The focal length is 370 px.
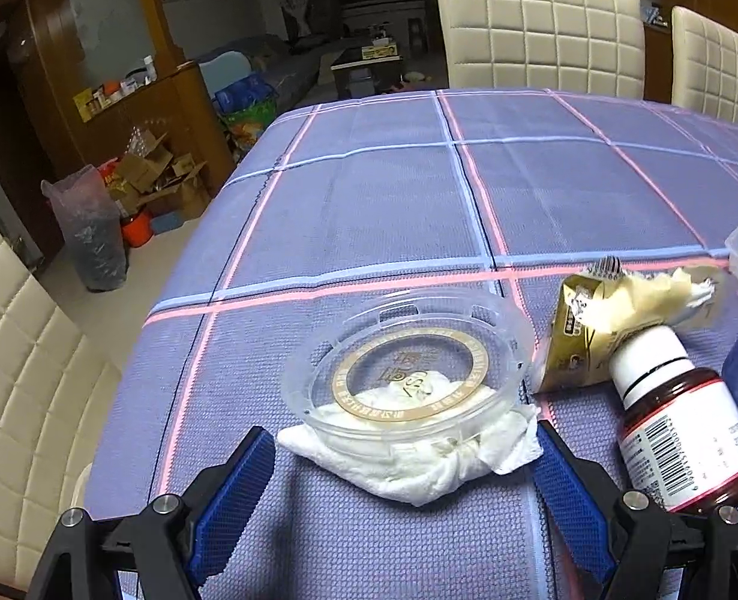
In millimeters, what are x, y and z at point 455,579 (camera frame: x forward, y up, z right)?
(90, -89, 26)

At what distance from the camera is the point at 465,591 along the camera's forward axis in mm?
87

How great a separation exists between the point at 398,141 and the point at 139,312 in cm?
166.1

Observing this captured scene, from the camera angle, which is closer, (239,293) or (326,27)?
(239,293)

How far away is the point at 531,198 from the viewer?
0.722ft

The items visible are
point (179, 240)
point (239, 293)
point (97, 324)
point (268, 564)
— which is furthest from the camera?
point (179, 240)

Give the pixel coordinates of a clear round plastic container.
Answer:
[410,377]

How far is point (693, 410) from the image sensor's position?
71 millimetres

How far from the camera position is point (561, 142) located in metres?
0.279

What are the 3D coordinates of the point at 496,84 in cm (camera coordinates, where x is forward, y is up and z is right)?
(53.4, 37.9, 21.0)

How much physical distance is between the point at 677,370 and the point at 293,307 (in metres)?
0.172

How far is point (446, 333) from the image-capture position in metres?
0.150

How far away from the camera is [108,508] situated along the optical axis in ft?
0.407

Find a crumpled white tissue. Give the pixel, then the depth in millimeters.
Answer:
(431, 467), 99 millimeters

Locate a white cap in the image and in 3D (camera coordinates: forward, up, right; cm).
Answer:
[648, 358], at (9.4, -1.8, 9.1)

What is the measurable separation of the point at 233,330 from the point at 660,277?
0.193 m

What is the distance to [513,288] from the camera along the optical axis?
0.558ft

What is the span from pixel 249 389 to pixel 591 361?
0.141 metres

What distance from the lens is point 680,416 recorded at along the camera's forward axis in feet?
0.238

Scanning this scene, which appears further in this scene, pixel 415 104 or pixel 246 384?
pixel 415 104
